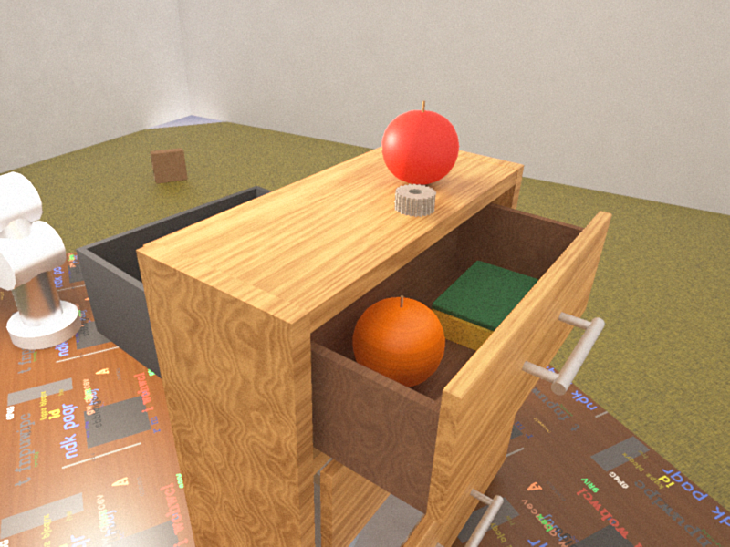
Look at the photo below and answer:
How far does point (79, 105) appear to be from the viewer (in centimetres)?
441.3

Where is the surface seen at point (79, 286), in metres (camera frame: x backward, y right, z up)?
(-1.144, -0.589, -0.027)

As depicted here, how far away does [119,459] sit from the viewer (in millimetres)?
766

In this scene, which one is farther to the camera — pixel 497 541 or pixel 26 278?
pixel 26 278

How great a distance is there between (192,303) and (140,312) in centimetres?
52.2

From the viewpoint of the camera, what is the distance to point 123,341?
0.952 meters

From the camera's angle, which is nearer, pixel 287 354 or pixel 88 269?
pixel 287 354

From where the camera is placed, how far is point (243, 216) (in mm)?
467

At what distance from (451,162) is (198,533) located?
1.478ft

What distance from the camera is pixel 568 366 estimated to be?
1.379 ft

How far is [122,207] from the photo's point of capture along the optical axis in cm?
354.3

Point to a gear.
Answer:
(414, 200)

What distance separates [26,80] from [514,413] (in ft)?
15.149

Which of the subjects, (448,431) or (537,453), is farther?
(537,453)

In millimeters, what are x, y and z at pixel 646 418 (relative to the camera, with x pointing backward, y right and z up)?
(-2050, 1042, -539)

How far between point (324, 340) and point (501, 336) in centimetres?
16.8

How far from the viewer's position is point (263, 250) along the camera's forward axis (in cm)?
41.6

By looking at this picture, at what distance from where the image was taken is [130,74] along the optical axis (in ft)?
15.644
